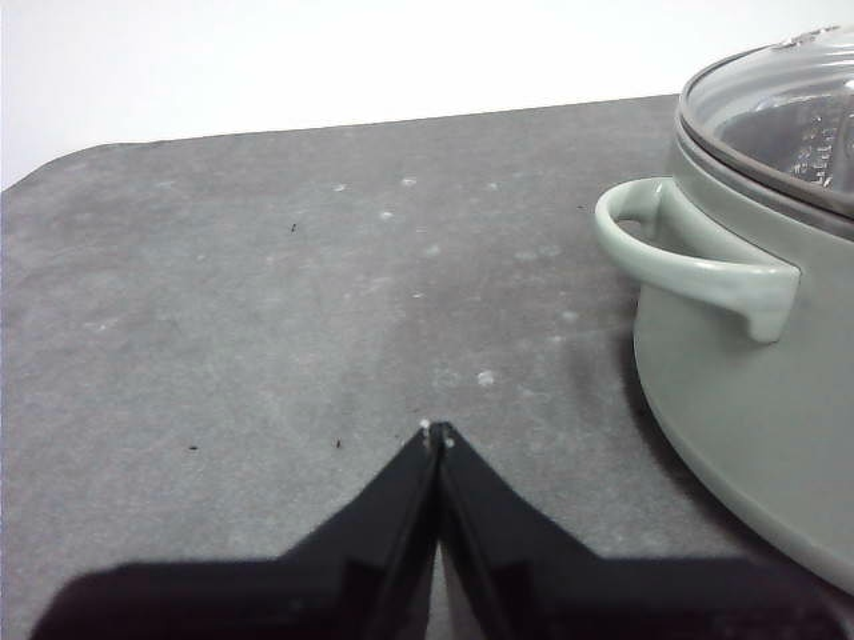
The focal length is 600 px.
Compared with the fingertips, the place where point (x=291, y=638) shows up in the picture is lower.
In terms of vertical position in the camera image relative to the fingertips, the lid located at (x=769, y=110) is further up.
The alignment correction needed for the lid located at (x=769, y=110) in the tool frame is 15cm right and 6cm up.
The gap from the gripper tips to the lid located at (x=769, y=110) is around 25cm.
